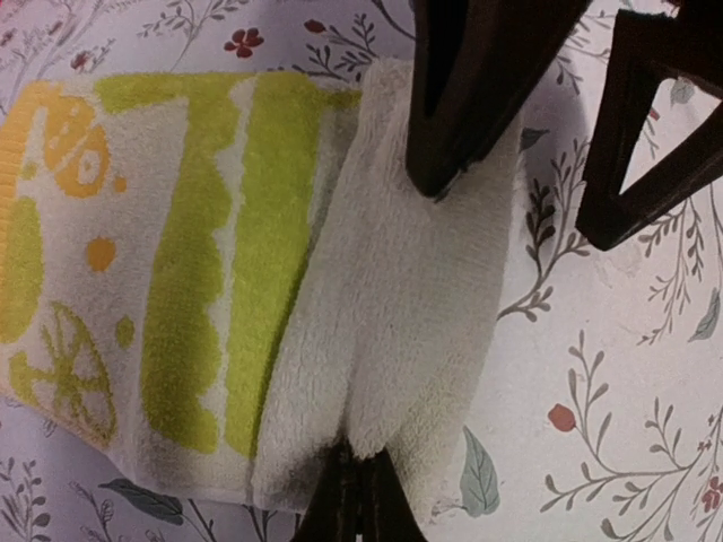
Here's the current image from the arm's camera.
What's the as-the-crow-flies distance from point (600, 324) to point (646, 436), in centimetres? Answer: My estimate is 4.7 centimetres.
What's the depth of point (253, 368) in this frame, in centimetres? Answer: I'd estimate 9.7 centimetres.
distance camera point (650, 518)
Give it in centimetres. Answer: About 9.4 centimetres.
